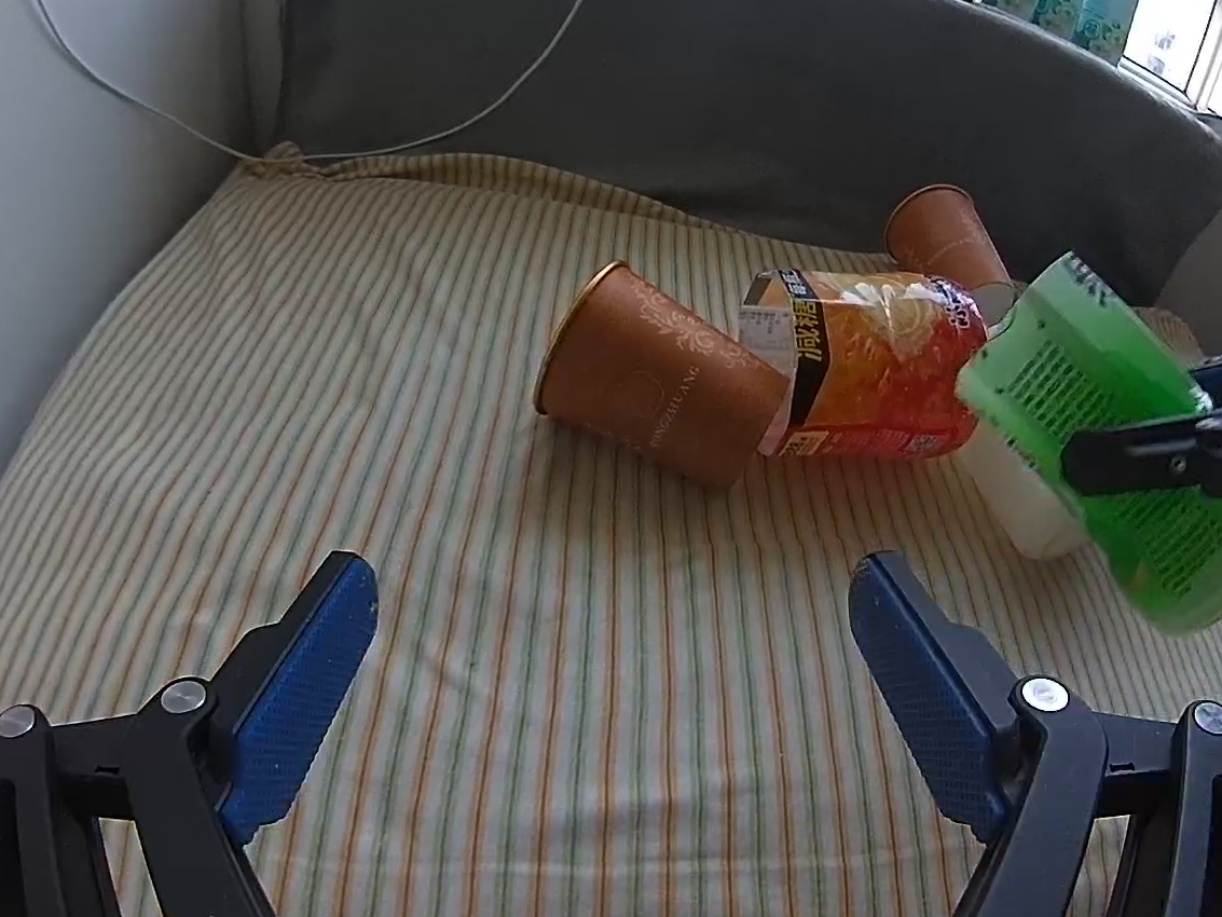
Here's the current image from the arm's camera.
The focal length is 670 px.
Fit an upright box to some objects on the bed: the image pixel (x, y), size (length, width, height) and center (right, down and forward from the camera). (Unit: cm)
1. brown paper cup: [627, 364], [8.2, 4.1, 6.2], [1.8, -2.1, 25.0] cm

